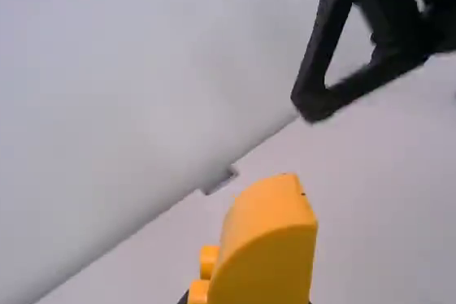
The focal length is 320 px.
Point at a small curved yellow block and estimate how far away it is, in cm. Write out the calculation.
Location: (261, 278)
Endpoints: (213, 272), (310, 284)
Span in the image = √((310 - 213)² + (284 - 272)²) = 98 px
Actual span ≈ 1.8 cm
Distance from the camera = focal length × actual span / span in the image = 320 × 1.8 / 98 = 5.9 cm
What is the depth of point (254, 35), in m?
0.475
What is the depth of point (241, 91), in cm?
50.9
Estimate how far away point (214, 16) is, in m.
0.429
